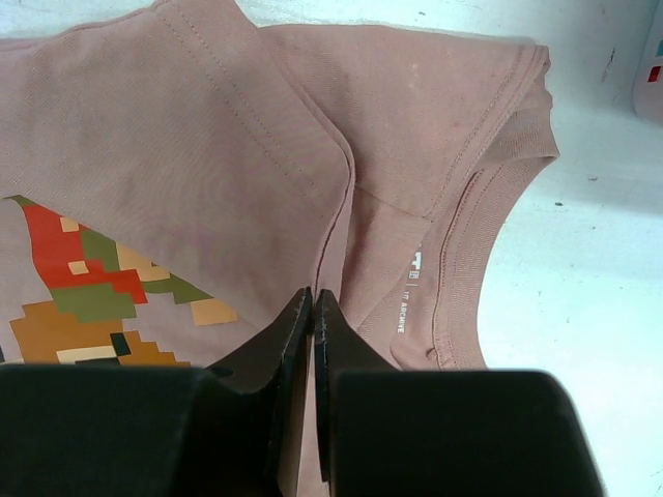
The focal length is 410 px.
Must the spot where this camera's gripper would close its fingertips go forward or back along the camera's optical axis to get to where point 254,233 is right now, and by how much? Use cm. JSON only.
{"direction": "forward", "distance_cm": 3.5}

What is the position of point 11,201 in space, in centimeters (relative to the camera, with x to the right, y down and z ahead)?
(-13.9, -2.3, 17.4)

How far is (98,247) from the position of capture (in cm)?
18.3

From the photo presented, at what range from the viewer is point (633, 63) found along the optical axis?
19.4 centimetres

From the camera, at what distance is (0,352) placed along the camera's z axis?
193 mm

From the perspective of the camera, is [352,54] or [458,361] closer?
[352,54]

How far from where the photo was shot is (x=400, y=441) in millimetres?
31

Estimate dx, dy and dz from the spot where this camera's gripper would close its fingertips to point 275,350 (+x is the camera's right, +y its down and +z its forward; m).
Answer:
(-0.006, 0.005, -0.060)

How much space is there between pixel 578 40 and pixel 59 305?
0.27 meters

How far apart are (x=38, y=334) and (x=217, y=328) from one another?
84 mm

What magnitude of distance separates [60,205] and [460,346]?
209 mm

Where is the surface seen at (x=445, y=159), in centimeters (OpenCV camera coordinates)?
(4.9, -4.1, 17.4)

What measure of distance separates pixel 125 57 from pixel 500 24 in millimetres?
157

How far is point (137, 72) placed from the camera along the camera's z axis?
0.477 feet

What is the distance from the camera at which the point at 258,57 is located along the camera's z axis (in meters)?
0.15

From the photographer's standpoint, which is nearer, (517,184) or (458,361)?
(517,184)

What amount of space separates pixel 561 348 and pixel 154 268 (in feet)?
0.78

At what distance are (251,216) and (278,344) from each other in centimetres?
9.8

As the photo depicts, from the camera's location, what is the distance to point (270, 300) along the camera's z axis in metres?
0.20

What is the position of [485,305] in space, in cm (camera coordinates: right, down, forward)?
(8.7, 2.9, 22.9)

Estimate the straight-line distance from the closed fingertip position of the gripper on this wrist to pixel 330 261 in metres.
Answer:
0.03

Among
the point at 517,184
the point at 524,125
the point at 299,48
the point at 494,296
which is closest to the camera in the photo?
the point at 299,48

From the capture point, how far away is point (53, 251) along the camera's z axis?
0.594 ft

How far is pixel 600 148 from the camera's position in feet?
0.68

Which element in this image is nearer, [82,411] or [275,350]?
[82,411]

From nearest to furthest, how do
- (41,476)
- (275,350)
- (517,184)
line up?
1. (41,476)
2. (275,350)
3. (517,184)

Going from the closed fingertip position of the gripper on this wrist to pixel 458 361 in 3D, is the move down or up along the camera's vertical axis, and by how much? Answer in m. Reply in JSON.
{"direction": "down", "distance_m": 0.046}
